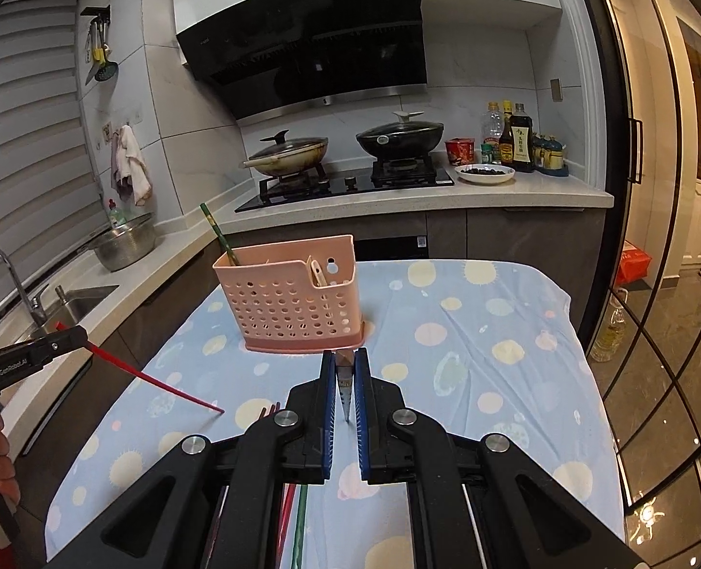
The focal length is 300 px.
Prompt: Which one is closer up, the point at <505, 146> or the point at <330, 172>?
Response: The point at <505, 146>.

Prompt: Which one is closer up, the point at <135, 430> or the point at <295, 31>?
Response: The point at <135, 430>.

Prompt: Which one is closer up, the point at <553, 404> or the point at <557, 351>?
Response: The point at <553, 404>.

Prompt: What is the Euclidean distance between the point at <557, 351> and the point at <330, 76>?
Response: 48 in.

